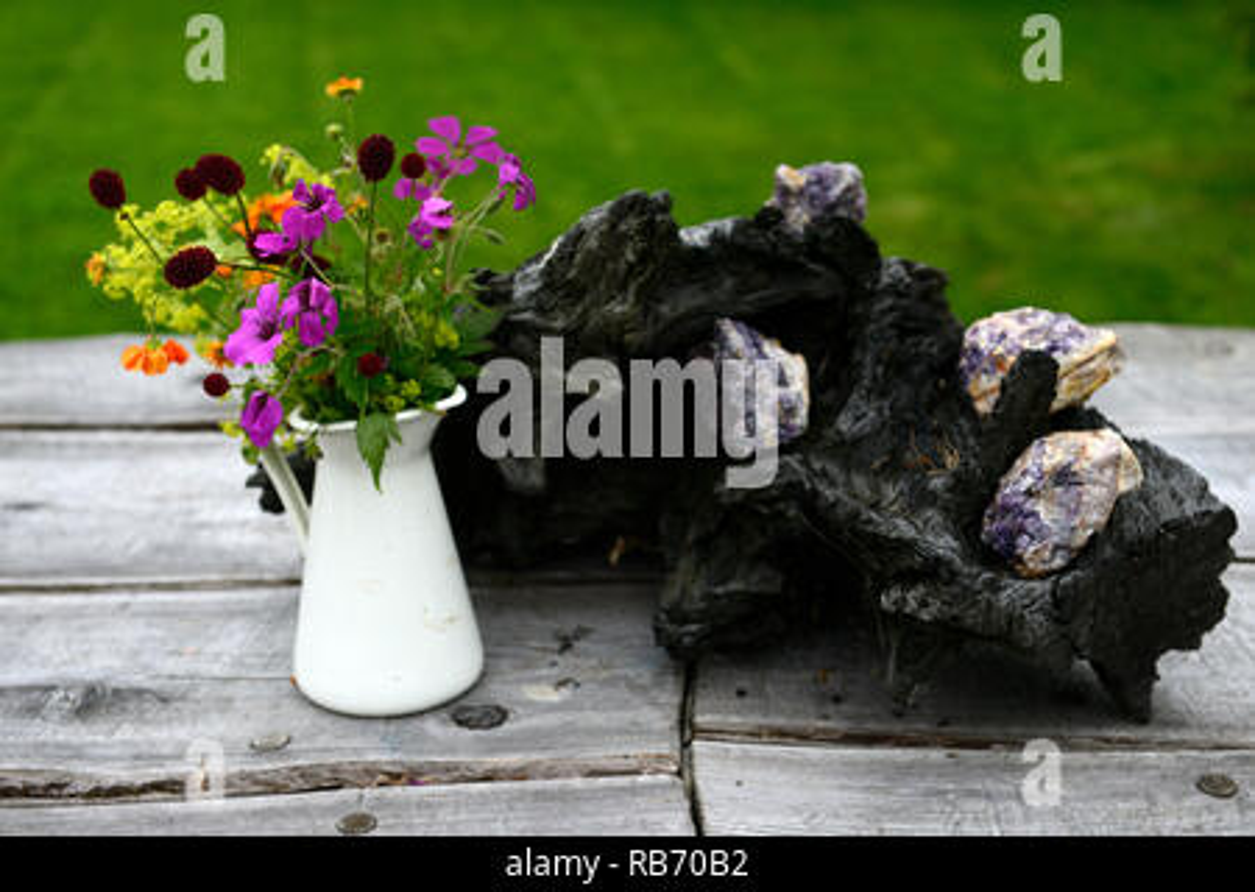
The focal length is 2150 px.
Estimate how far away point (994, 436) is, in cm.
110.4
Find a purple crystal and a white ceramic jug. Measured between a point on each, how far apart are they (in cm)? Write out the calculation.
Purple crystal: at (1058, 497), depth ≈ 107.2 cm
White ceramic jug: at (380, 578), depth ≈ 111.4 cm
Gap in the image plane ≈ 34.6 cm
Depth gap = 111.4 - 107.2 = 4.2 cm
Total distance = sqrt(gap in the image plane^2 + depth gap^2) = sqrt(34.6^2 + 4.2^2) = 34.9 cm
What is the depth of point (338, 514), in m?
1.113
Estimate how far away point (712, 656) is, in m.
1.176
